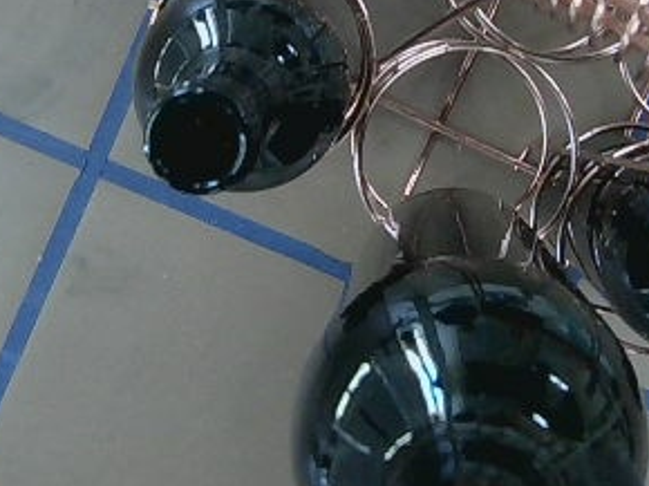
I'm wondering how far the spot at pixel (209, 200) is from the spot at pixel (455, 139). Use cm.
12.4 centimeters
Tell me the distance from the camera to the spot at pixel (209, 200). Use cm.
51.3 centimeters
Length of the straight line joining the spot at pixel (394, 14) and the spot at pixel (565, 440)? Use cm.
35.6 centimeters
Quick one: the spot at pixel (565, 440) or the spot at pixel (347, 319), which is farther out from the camera?
The spot at pixel (347, 319)
